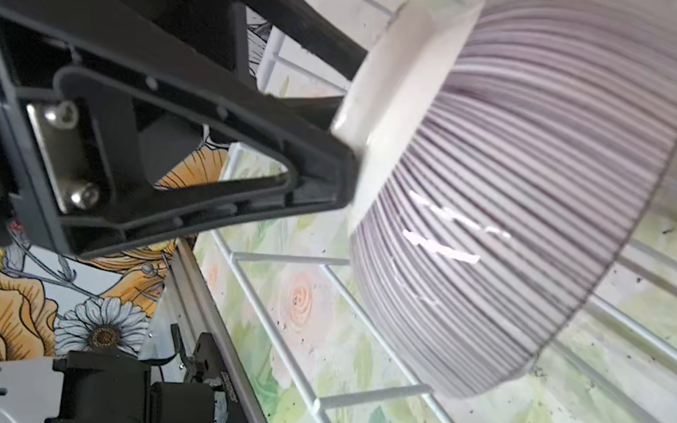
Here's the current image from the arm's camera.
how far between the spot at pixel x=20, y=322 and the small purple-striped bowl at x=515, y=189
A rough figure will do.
about 783 mm
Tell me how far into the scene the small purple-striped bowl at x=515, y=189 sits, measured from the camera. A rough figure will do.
about 87 mm
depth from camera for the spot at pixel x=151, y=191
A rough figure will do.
about 144 mm
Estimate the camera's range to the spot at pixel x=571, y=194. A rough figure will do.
about 83 mm
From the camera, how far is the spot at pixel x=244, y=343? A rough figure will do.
about 503 mm
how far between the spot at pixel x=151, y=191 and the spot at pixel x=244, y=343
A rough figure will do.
about 383 mm
